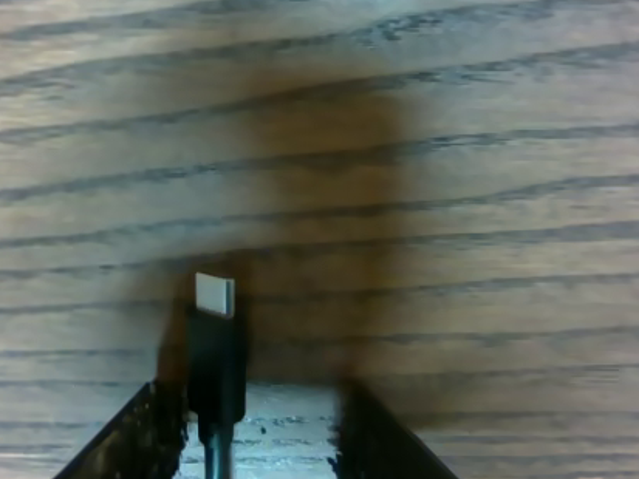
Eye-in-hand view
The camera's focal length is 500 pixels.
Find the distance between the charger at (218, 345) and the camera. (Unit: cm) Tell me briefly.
Roughly 9.0 centimetres from the viewpoint.

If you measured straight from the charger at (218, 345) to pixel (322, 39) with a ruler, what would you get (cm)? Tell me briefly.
They're about 5.6 centimetres apart.

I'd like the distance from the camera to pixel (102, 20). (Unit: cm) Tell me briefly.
Around 7.9 centimetres.

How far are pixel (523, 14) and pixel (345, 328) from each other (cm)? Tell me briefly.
Approximately 6.0 centimetres.

